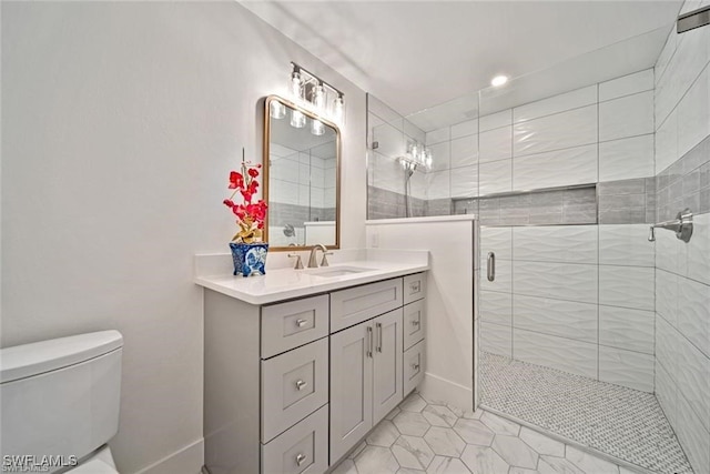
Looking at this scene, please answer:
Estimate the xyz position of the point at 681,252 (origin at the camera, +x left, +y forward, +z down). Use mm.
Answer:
(-1608, 1350, 76)

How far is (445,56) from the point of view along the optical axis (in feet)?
6.07

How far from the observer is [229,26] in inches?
55.4

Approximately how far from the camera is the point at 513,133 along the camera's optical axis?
2.32m

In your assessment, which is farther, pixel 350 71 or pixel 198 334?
pixel 350 71

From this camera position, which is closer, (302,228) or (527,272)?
(302,228)

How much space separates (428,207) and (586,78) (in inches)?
55.2

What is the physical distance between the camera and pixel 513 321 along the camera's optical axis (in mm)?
2367

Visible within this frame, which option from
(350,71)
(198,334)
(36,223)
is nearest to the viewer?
(36,223)

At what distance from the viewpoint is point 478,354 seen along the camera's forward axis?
1738 mm

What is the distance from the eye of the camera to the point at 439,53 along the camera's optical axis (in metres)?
1.83

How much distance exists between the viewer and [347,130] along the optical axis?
213 cm

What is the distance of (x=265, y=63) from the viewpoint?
5.12 ft

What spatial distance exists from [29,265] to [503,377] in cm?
269

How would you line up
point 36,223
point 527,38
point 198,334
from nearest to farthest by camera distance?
point 36,223 → point 198,334 → point 527,38

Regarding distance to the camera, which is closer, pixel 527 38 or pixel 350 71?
pixel 527 38

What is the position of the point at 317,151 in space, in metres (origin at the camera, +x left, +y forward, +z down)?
(0.25, 1.87, -0.58)

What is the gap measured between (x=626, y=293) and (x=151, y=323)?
2.80 metres

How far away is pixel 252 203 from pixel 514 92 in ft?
6.98

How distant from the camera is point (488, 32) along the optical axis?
1.64 meters

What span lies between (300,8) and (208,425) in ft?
7.03

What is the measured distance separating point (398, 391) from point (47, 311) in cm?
159

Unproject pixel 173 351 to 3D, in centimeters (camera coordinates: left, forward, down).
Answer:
(80, 120, 50)
